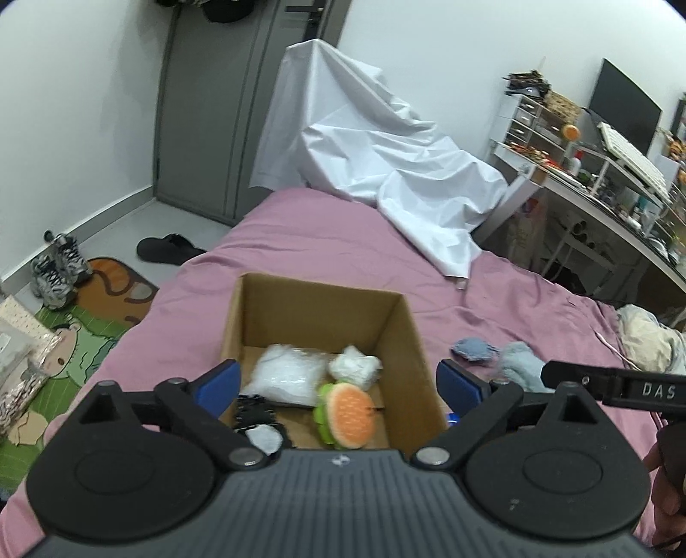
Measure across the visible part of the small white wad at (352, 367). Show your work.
Real size ≈ 4.7 cm
Endpoints: (334, 358), (377, 379)
Size in the image = √((377 − 334)² + (379 − 358)²) = 48 px
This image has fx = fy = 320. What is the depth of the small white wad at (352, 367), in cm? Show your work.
Depth = focal length × real size ÷ size in the image = 320 × 4.7 ÷ 48 = 31.3 cm
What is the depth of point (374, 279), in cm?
47.4
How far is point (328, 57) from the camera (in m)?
0.628
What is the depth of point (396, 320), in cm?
30.1
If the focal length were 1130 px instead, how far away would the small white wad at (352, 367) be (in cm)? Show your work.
Depth = focal length × real size ÷ size in the image = 1130 × 4.7 ÷ 48 = 110.6 cm
